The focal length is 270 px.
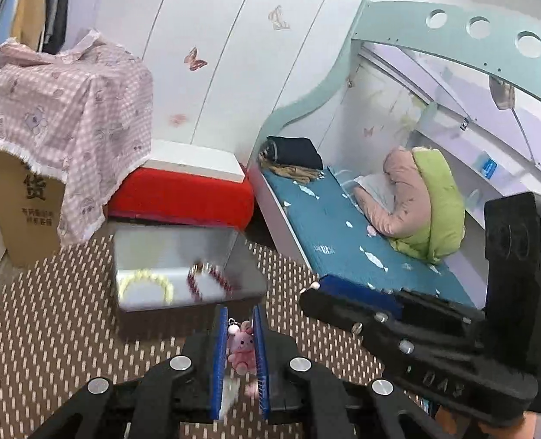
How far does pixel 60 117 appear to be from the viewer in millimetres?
532

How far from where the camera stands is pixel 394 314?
0.154 metres

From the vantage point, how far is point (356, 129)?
1.752 meters

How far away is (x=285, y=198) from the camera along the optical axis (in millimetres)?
1290

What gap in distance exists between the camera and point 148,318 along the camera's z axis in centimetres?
20.0

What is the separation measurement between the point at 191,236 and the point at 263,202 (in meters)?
1.134

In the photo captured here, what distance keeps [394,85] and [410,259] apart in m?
1.193

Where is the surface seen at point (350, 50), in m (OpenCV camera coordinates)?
(0.516, -1.042, 1.365)

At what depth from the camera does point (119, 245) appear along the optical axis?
0.806ft

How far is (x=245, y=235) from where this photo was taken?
1.637m

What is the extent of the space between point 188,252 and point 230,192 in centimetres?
109.4

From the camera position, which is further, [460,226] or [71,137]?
[460,226]

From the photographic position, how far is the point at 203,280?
1.046 ft

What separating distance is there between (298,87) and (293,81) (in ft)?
0.161

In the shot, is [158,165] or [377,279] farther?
[158,165]

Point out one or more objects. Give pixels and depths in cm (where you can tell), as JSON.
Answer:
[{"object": "grey metal box", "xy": [172, 254], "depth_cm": 29.5}, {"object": "pale yellow bead bracelet", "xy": [147, 287]}, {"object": "pink bunny charm", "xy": [241, 345], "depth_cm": 11.9}, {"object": "dark red bead bracelet", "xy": [209, 279]}, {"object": "red stool", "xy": [181, 198], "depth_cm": 131.1}, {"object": "cloth-covered cardboard box", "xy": [68, 107], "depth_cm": 53.1}]

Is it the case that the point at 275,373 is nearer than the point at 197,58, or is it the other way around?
the point at 275,373

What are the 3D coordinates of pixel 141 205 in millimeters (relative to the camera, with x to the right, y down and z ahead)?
(-651, -81, 1256)
